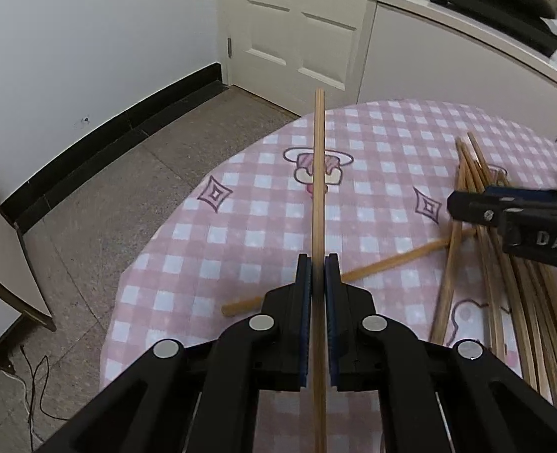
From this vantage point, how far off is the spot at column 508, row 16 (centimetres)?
29.4 cm
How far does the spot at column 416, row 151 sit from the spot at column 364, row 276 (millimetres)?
132 mm
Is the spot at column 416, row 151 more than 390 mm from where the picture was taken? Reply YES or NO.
NO
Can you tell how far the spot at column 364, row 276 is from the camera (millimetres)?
175 mm
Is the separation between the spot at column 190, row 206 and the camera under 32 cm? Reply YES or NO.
YES
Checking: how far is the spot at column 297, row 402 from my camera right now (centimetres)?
13.6 cm
